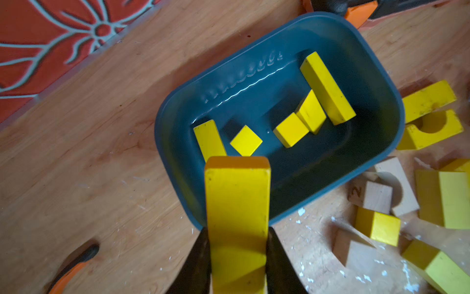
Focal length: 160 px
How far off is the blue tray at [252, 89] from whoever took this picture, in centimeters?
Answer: Looks like 23.9 centimeters.
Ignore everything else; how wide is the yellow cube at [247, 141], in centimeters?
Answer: About 2.9 centimeters.
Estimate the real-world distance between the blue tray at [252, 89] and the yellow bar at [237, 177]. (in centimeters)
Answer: Just about 18.9 centimeters.
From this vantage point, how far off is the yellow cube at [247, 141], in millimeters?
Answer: It's about 203 millimeters away.
